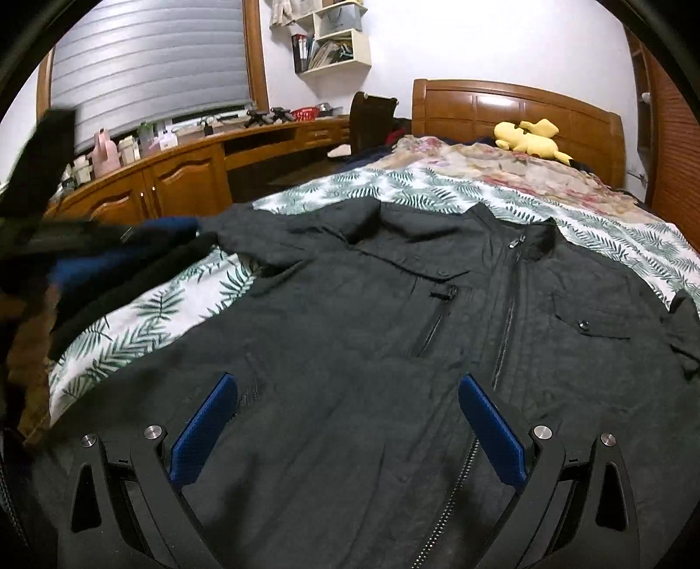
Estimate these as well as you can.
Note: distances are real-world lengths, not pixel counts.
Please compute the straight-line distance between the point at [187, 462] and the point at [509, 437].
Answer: My estimate is 90 millimeters.
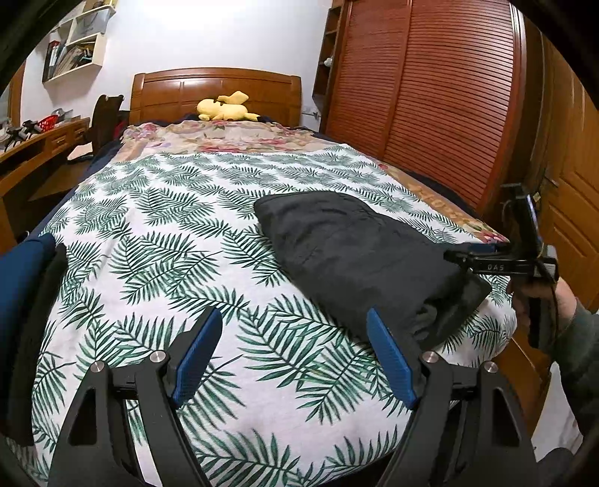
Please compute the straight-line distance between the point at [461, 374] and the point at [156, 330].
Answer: My estimate is 277 millimeters.
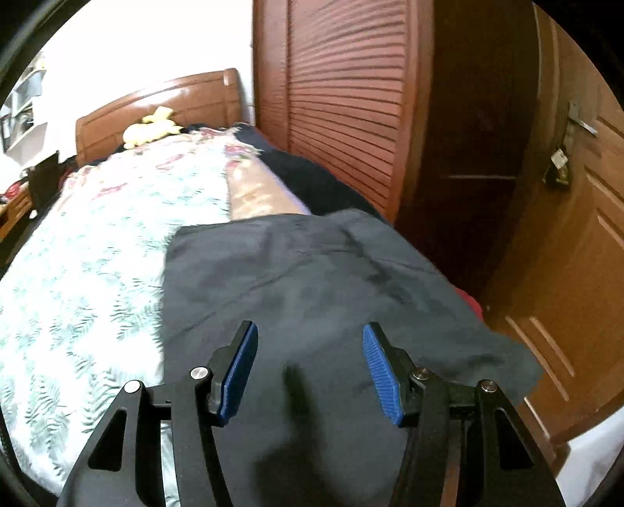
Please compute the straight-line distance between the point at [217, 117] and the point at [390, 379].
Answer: My estimate is 2019 millimeters.
